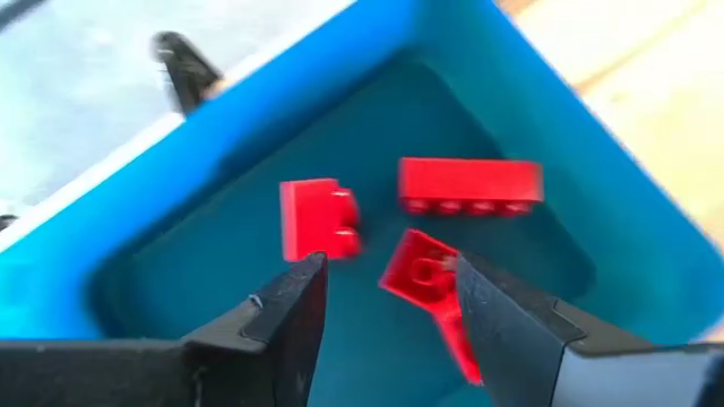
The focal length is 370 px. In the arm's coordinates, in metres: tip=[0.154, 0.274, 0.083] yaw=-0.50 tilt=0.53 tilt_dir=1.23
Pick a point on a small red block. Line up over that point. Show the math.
Small red block: at (421, 277)
Where the gripper would land: (399, 271)
Offset right in the image ≈ 0.010 m
Offset up in the image ≈ -0.002 m
Image right, in the arm's axes = (cos(yaw), sin(yaw)) = (cos(-0.50), sin(-0.50)) = (0.878, -0.479)
Image up, in the arm's axes = (-sin(yaw), cos(yaw)) = (0.479, 0.878)
Move = offset right × image right + offset up × image up = 0.010 × (0.878, -0.479) + (-0.002) × (0.479, 0.878) = (0.008, -0.007) m
New position = tip + move = (0.154, 0.274) + (0.008, -0.007) = (0.162, 0.267) m
Length of the move = √(0.008² + (-0.007)²) = 0.011 m
Lined up to begin with (within 0.02 m)? 0.011 < 0.02, so yes
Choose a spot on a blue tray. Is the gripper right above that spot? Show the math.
Blue tray: at (634, 227)
Where the gripper would land: (399, 271)
Offset right in the image ≈ 0.103 m
Offset up in the image ≈ 0.019 m
Image right, in the arm's axes = (cos(yaw), sin(yaw)) = (cos(-0.50), sin(-0.50)) = (0.878, -0.479)
Image up, in the arm's axes = (-sin(yaw), cos(yaw)) = (0.479, 0.878)
Move = offset right × image right + offset up × image up = 0.103 × (0.878, -0.479) + 0.019 × (0.479, 0.878) = (0.100, -0.033) m
New position = tip + move = (0.154, 0.274) + (0.100, -0.033) = (0.254, 0.241) m
Length of the move = √(0.100² + (-0.033)²) = 0.105 m
Lined up (within 0.02 m)? 0.105 ≥ 0.02, so no
